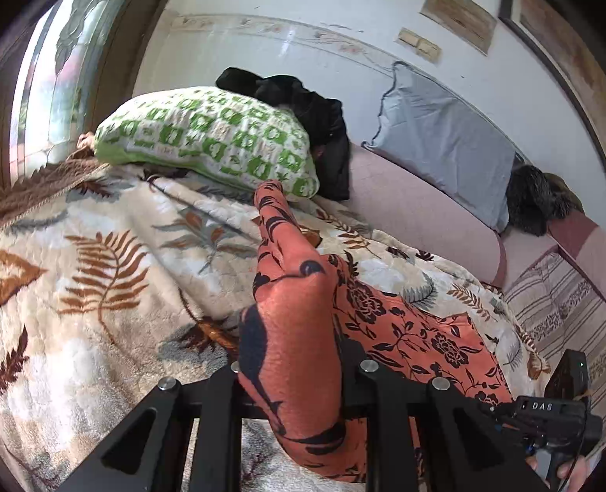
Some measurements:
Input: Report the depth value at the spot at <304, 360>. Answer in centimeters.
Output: 6.2 centimeters.
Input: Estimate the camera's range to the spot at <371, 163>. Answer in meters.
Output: 0.601 meters.
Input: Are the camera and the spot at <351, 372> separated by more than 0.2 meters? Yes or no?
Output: No.
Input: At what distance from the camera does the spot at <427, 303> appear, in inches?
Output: 17.0 inches.
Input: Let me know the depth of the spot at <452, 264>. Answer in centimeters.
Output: 60.3 centimeters.
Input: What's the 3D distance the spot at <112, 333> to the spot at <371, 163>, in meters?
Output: 0.645 meters.
